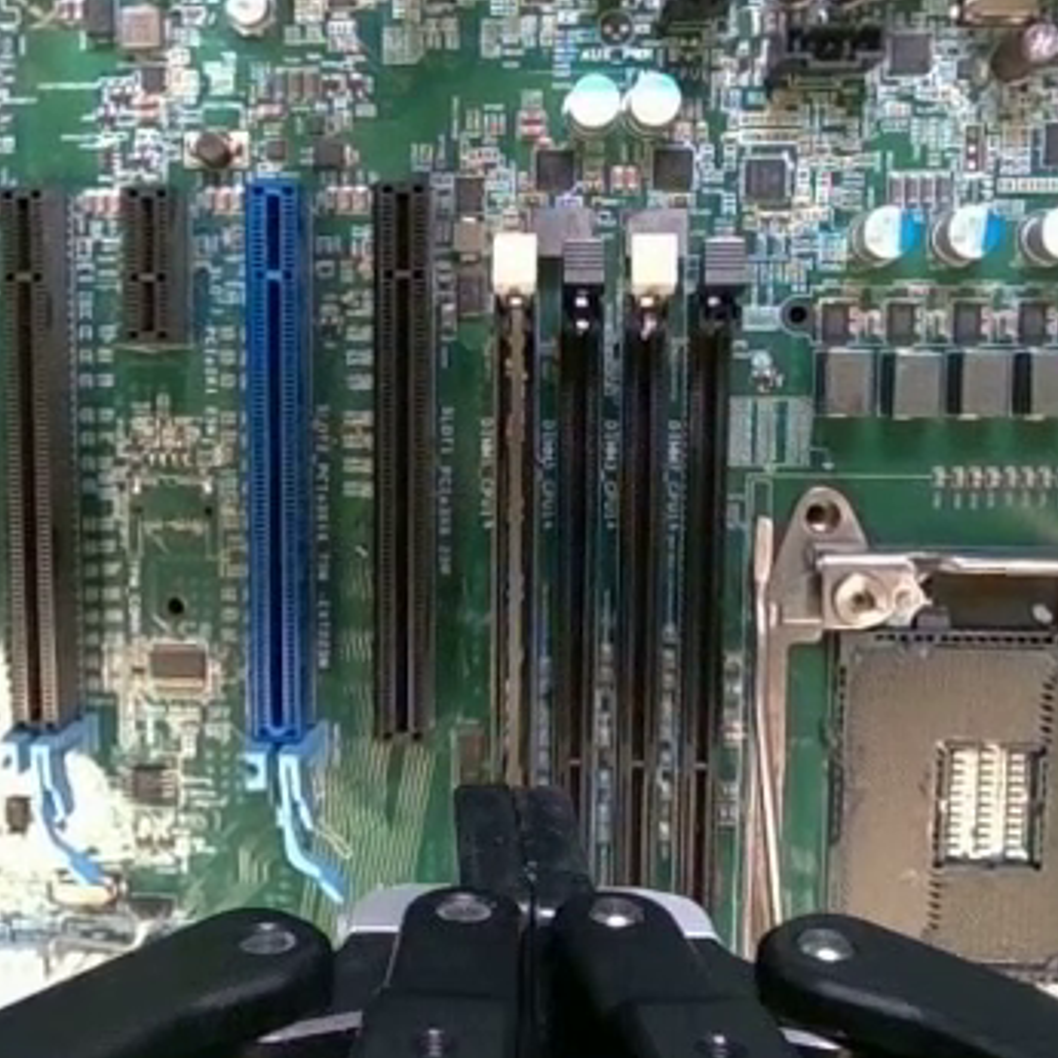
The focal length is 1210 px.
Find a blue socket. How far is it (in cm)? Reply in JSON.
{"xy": [280, 483], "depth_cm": 19.4}
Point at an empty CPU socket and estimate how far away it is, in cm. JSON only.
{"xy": [1001, 777], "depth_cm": 19.3}
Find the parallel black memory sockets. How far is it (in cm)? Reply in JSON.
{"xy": [578, 535], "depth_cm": 19.4}
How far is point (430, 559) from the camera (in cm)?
19.6
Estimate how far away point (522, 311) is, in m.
0.188
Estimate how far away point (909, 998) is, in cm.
9.4
